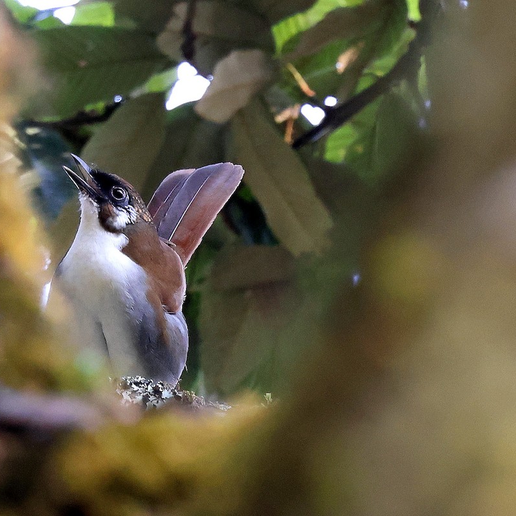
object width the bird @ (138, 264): 2 inches.
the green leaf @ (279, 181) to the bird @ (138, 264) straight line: 3 inches.
